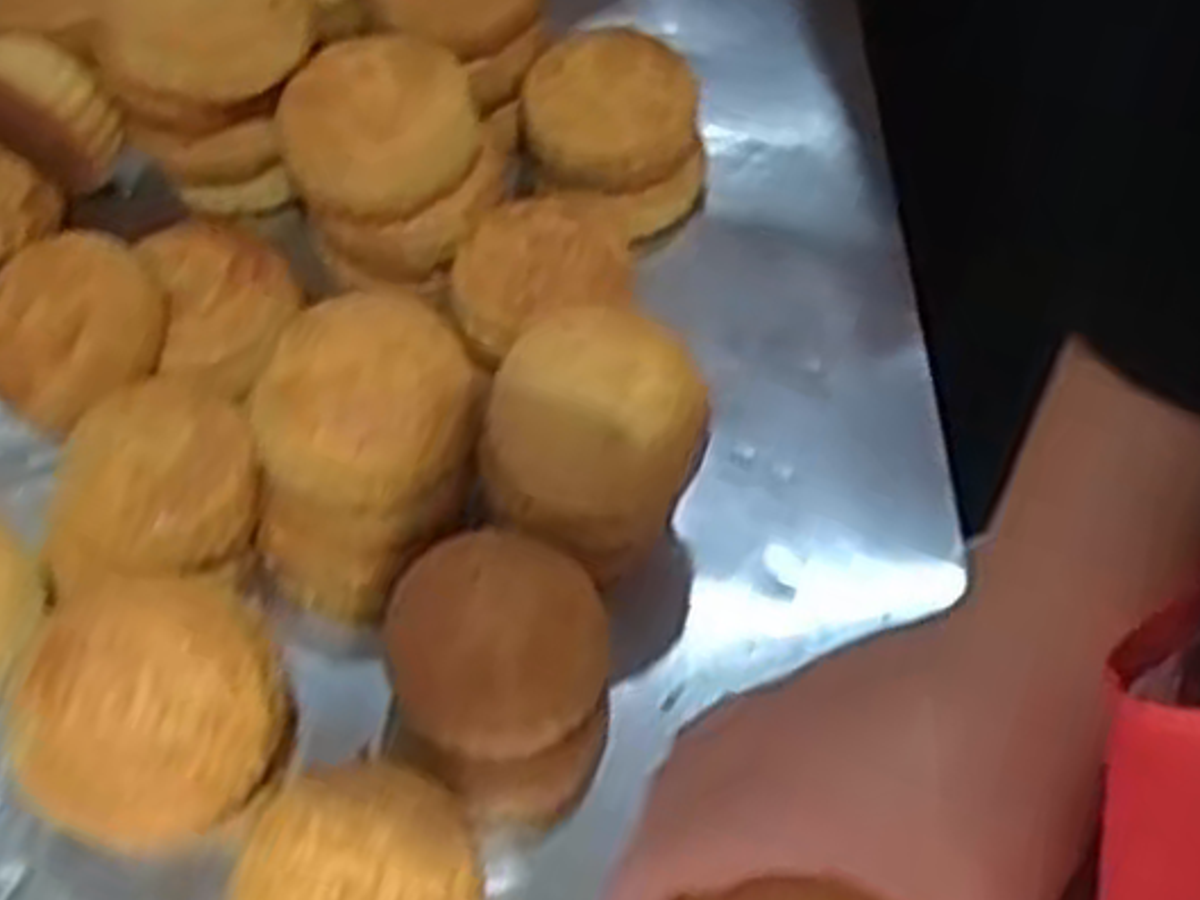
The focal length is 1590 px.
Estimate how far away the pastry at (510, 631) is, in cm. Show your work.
Opposite edges: (493, 527), (493, 762)
Real span ≈ 7.4 cm
Span in the image = 762 - 527 = 235 px
Distance = focal length · real span / span in the image = 1590 · 7.4 / 235 = 50.1 cm
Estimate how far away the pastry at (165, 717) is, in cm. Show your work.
Opposite edges: (6, 721), (292, 721)
Real span ≈ 7.8 cm
Span in the image = 292 - 6 = 286 px
Distance = focal length · real span / span in the image = 1590 · 7.8 / 286 = 43.4 cm
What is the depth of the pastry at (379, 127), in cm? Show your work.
Opposite edges: (276, 127), (481, 127)
Real span ≈ 7.7 cm
Span in the image = 481 - 276 = 205 px
Distance = focal length · real span / span in the image = 1590 · 7.7 / 205 = 59.7 cm
